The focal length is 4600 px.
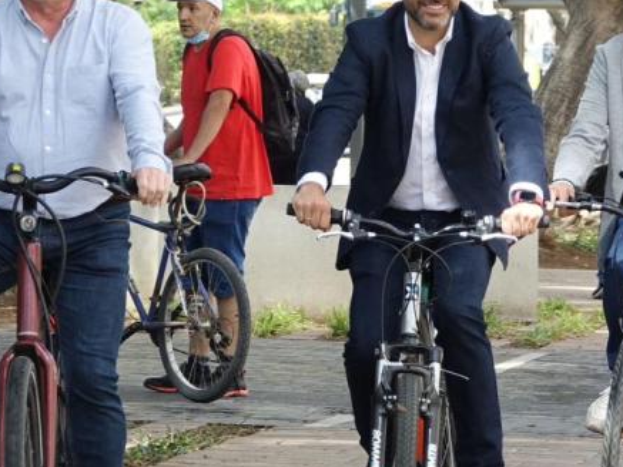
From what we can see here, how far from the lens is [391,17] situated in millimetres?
12429

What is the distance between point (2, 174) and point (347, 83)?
1016mm

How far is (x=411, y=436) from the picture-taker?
11.1 m

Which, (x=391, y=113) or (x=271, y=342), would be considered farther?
(x=271, y=342)

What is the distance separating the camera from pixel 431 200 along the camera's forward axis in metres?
12.3

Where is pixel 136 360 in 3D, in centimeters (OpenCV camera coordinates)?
(-95, 69, 2484)

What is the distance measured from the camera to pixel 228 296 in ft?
69.2

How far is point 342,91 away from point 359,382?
792 millimetres

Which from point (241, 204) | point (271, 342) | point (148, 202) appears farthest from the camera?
point (271, 342)

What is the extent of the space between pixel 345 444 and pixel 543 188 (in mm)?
6969

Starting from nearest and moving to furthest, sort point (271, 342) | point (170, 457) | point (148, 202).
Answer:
point (148, 202) → point (170, 457) → point (271, 342)

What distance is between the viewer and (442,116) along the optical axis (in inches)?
483

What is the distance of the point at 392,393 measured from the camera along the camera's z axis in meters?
11.3

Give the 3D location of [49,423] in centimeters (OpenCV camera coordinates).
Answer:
(-63, 46, 1102)

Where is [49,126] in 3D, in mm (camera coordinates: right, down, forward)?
(-671, -275, 11776)

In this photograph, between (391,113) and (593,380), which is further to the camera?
(593,380)

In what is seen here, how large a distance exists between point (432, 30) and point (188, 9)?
9.52 m

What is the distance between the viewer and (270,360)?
2514cm

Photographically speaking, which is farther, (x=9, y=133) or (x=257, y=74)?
(x=257, y=74)

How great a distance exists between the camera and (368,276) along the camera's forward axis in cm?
1205

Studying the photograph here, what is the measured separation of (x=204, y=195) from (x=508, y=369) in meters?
4.75

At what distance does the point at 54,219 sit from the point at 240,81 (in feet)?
34.1

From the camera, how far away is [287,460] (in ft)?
58.6
